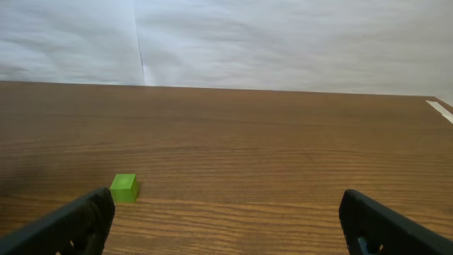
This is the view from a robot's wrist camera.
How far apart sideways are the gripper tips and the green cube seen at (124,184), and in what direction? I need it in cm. Close to 13.5 centimetres to the left.
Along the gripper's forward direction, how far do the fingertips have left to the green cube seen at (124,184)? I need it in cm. 15.7 centimetres more.
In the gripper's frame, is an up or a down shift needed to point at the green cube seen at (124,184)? Go down.
